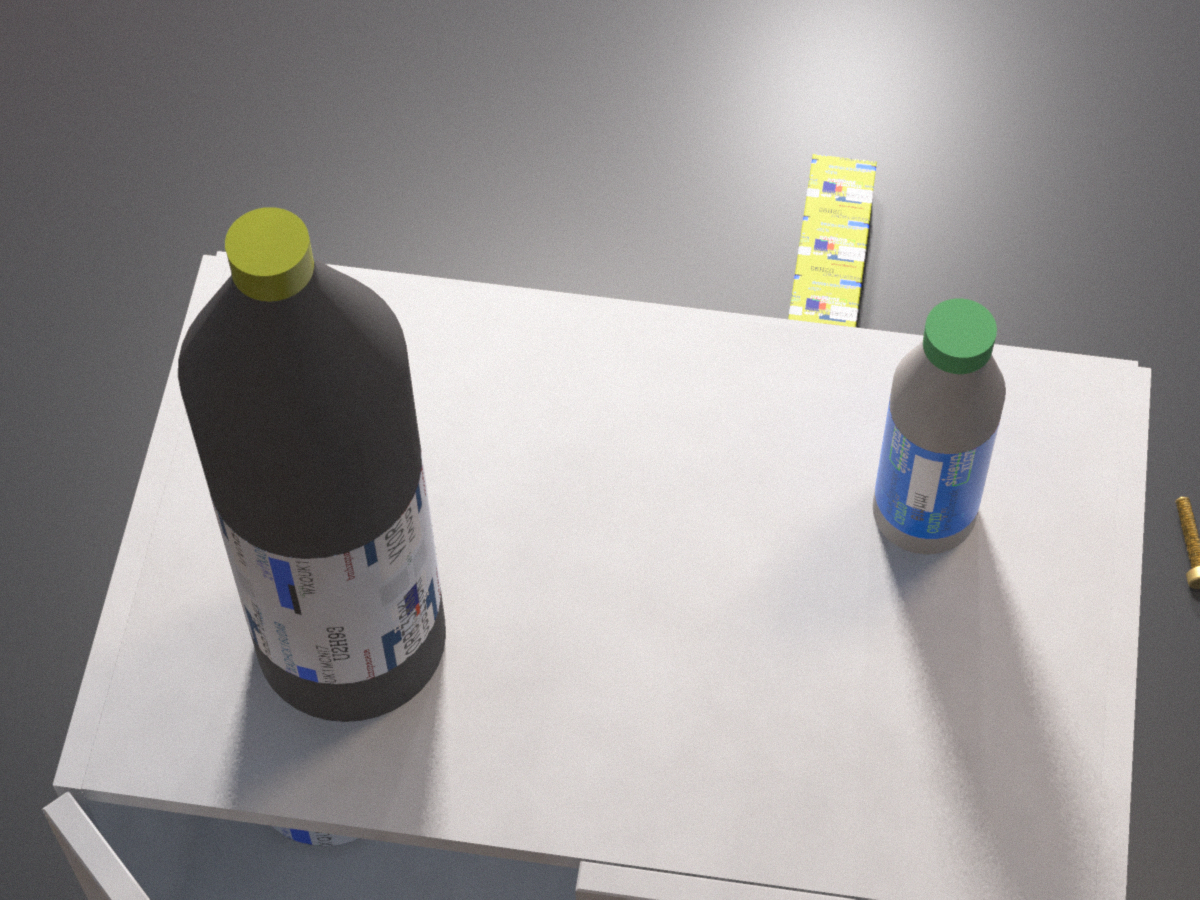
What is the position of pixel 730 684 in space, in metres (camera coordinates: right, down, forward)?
(0.059, 0.107, 1.149)

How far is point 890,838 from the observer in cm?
110.9

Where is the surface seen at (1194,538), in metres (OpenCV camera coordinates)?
(0.403, 0.060, 1.708)

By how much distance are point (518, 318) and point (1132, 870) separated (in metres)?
0.612

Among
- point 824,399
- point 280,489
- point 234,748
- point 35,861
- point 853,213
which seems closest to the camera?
point 280,489

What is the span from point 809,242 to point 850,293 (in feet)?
0.171

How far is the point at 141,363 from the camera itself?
5.926 feet

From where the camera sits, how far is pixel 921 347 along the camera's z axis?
1.083m

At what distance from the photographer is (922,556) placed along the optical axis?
1.181 metres

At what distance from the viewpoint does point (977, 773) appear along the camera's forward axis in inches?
44.28

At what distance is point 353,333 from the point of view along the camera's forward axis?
3.064ft

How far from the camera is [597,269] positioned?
184.4cm

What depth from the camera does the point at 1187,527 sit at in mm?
1712

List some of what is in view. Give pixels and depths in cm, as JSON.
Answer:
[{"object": "bolt", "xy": [1190, 540], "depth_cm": 170.8}]

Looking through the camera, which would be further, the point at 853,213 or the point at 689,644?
the point at 853,213

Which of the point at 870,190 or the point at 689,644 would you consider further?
the point at 870,190

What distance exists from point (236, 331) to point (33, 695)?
0.818 m

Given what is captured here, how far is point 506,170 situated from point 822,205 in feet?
0.797
